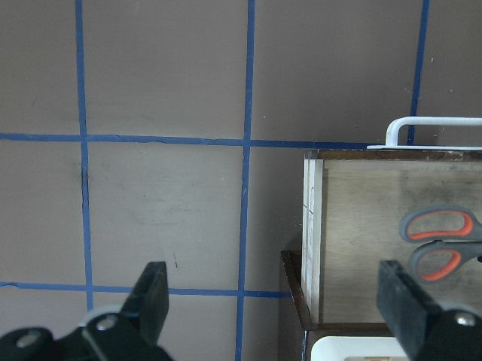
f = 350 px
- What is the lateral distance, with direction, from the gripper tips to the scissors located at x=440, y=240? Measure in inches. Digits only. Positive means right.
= 8.2
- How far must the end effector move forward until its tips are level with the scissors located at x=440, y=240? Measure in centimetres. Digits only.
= 24.3
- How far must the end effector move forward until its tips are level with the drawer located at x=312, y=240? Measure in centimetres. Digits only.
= 21.3
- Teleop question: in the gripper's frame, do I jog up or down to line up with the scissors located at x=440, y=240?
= down
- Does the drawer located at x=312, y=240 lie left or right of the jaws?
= right
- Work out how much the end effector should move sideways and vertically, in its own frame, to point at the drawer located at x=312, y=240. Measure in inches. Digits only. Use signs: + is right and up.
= (2.2, -2.8)
